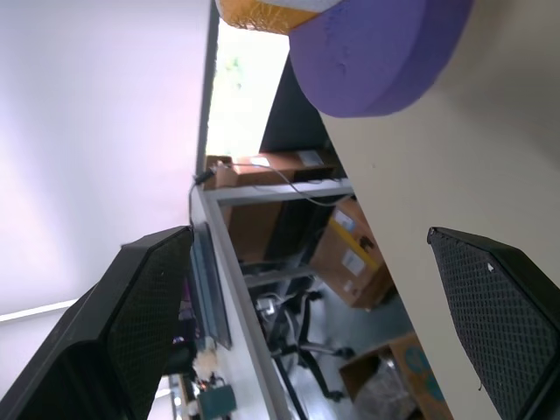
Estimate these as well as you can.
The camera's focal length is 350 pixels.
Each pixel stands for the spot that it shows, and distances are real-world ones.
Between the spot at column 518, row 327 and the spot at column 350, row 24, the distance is 0.145 m.
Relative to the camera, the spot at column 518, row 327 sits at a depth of 0.066 m.
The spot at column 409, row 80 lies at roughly 0.150 m from the camera.
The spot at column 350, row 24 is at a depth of 0.159 m.
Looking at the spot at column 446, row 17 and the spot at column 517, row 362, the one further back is the spot at column 446, row 17.
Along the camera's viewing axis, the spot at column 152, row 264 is 0.073 m out.
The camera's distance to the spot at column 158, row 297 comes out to 0.075 m.
